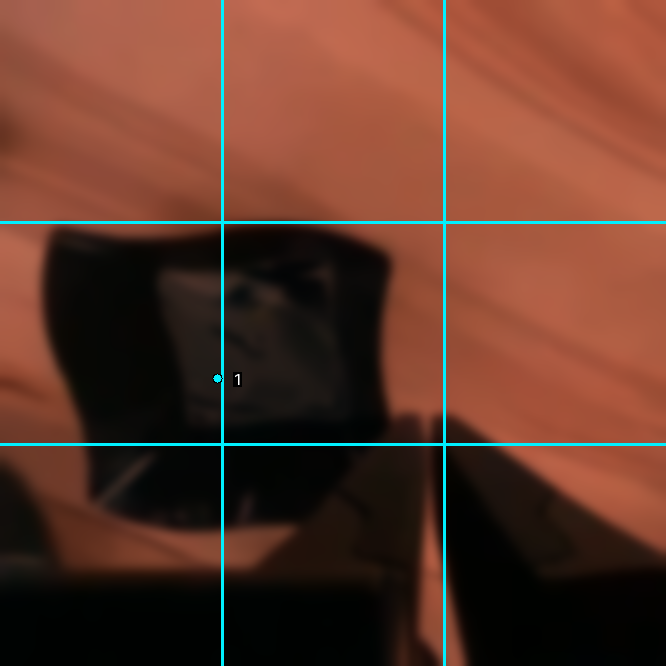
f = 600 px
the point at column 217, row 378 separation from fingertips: 3.7 inches
